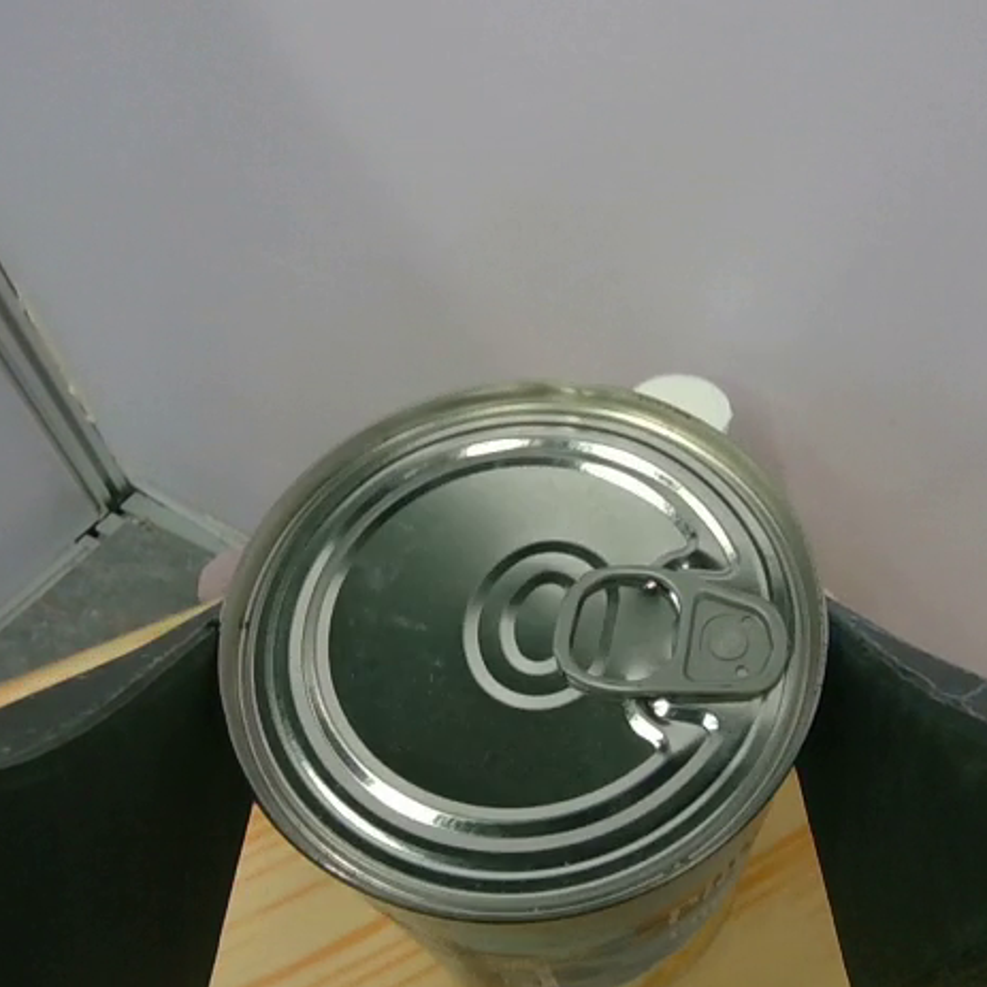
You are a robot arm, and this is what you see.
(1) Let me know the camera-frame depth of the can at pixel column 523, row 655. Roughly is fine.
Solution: Around 0.11 m.
